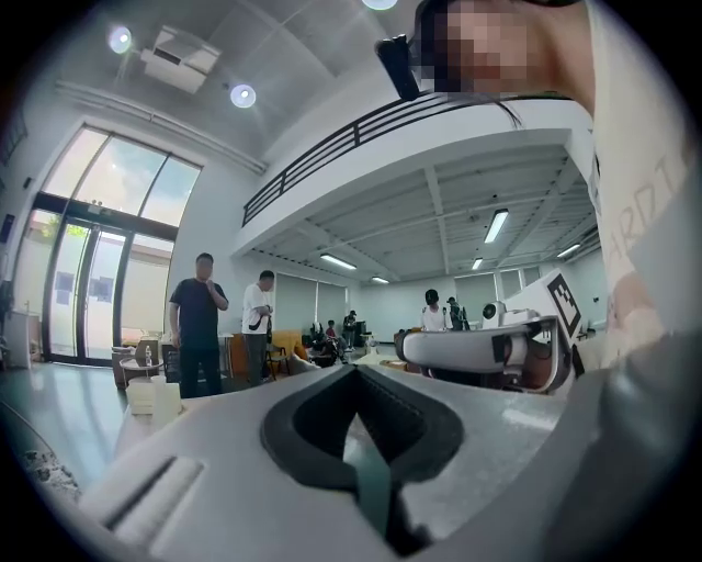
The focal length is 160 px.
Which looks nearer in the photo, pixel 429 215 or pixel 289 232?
pixel 429 215

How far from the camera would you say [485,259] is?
4.276 metres

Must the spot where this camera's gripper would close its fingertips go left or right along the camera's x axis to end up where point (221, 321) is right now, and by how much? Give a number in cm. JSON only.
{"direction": "left", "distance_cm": 258.7}

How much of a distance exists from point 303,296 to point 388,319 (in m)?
3.050

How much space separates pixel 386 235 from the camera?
301.8cm

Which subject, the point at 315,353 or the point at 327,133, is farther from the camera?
the point at 315,353

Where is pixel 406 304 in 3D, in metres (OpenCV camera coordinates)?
(1.859, 0.775, 5.518)

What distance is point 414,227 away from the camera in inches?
106.87

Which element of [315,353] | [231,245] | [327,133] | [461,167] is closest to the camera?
[461,167]

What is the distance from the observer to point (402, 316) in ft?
18.144

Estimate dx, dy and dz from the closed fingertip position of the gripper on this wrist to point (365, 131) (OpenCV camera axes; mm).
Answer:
(161, -1973, 1551)

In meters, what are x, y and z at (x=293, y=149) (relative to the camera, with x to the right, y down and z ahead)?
(-1.217, -2.733, 2.763)

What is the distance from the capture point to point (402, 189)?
6.097 feet

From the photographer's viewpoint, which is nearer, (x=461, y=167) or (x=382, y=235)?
(x=461, y=167)

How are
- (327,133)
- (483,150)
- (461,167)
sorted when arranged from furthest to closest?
(327,133) > (461,167) > (483,150)

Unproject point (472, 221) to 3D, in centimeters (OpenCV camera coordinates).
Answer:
(207.7, -106.2, 240.8)

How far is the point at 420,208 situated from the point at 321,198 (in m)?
1.431

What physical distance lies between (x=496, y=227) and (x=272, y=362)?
16.130 ft

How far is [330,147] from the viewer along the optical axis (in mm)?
2002

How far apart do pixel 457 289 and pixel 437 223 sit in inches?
140.50

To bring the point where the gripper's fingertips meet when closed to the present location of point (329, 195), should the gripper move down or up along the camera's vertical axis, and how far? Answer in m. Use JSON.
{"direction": "up", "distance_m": 0.989}

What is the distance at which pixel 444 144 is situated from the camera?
1.005 m

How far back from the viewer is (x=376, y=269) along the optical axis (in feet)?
15.448

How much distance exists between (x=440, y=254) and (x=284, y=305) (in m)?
4.253

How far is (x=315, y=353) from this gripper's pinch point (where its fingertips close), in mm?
4606

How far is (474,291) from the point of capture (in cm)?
480.1

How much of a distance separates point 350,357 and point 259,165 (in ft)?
18.139
